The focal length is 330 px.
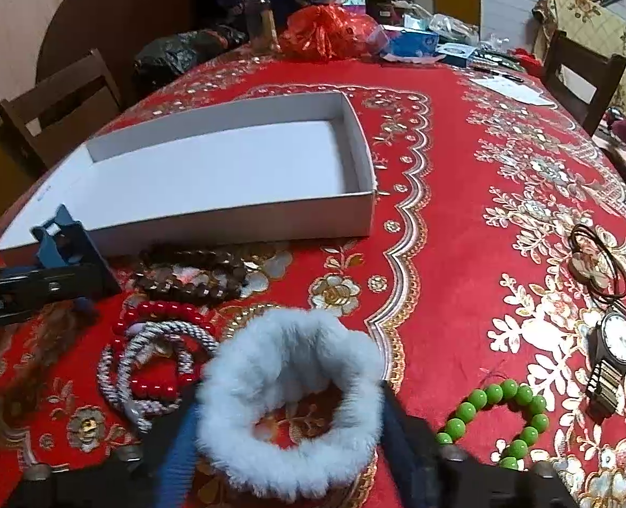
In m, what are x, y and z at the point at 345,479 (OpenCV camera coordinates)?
(0.011, 0.065, 0.080)

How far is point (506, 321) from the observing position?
161 millimetres

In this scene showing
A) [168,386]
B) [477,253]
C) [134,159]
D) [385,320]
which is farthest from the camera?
[134,159]

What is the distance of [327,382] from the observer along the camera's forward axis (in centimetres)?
12.4

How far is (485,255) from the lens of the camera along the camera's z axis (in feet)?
0.65

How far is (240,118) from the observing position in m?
0.35

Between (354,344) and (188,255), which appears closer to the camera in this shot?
(354,344)

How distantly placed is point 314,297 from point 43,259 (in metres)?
0.16

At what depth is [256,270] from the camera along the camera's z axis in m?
0.20

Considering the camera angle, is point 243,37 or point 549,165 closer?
point 549,165

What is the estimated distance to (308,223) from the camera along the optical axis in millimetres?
204

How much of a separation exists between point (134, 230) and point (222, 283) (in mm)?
74

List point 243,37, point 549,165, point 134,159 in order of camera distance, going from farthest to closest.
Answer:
point 243,37, point 134,159, point 549,165

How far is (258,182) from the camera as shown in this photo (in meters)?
0.27

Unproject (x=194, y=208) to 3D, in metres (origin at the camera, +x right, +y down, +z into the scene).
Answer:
(-0.093, -0.038, 0.251)

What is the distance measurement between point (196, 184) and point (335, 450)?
0.25 meters

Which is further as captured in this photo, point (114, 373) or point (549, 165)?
point (549, 165)

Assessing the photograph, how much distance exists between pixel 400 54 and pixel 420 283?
2.002 feet

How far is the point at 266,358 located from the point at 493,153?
1.030 ft

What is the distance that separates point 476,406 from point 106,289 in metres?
0.23

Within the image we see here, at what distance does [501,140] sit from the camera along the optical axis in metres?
0.32

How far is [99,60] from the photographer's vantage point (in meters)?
0.75

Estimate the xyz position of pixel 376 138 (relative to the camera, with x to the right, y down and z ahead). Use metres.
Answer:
(0.066, -0.119, 0.320)
